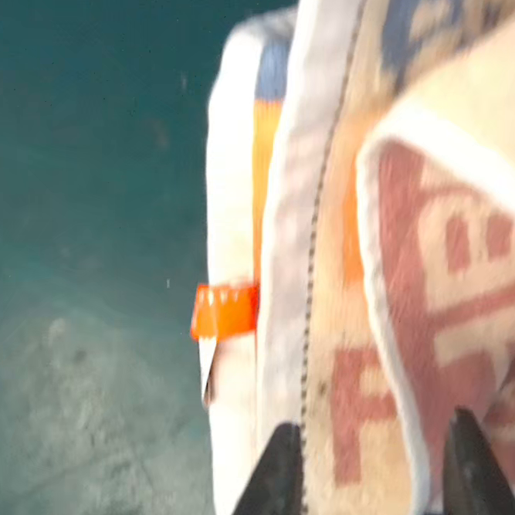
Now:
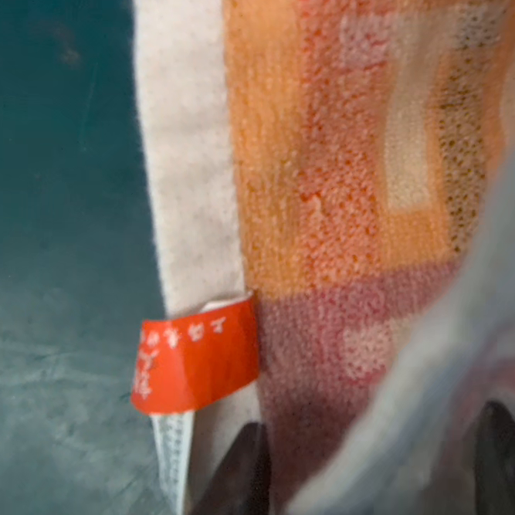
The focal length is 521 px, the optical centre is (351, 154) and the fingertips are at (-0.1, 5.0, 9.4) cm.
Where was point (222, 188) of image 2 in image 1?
[247, 222]
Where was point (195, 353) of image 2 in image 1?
[222, 309]
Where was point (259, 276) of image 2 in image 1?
[260, 274]
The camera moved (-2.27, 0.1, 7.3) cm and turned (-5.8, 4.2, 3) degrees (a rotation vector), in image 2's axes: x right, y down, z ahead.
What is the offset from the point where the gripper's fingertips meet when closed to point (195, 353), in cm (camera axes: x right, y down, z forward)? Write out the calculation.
Same point in image 1: (222, 309)
Lens distortion: small
Corrected for the turn = (222, 309) rotated by (5.8, -4.2, -3) degrees = (191, 263)
Parallax in y = 263 - 353 = -90 px
Pixels from centre = 263 - 154 = 109 px
Depth = (focal length * move down - pixels from centre * move ahead) / parallax = (521 * 0.1 - 109 * 7.3) / (-90) = (52.1 - 795.7) / (-90) = -743.6 / (-90) = 8.3 cm
Right of the camera: about -2.5 cm
Down from the camera: about 3.0 cm
From the fingertips = (right, down, depth) - fingertips = (-2.5, 3.0, 8.3) - (-0.1, 5.0, 9.4) = (-2.4, -2.0, -1.1) cm
If I closed now, would that point be between the fingertips? no
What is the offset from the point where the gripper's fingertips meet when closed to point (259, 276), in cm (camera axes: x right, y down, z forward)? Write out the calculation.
Same point in image 1: (260, 274)
Lens distortion: small, but non-square pixels can throw off triangulation
Depth: about 9.7 cm
Right of the camera: about -1.7 cm
Down from the camera: about 2.1 cm
From the fingertips = (right, down, depth) - fingertips = (-1.7, 2.1, 9.7) - (-0.1, 5.0, 9.4) = (-1.6, -2.9, 0.3) cm
If I closed now, would that point be between the fingertips? no
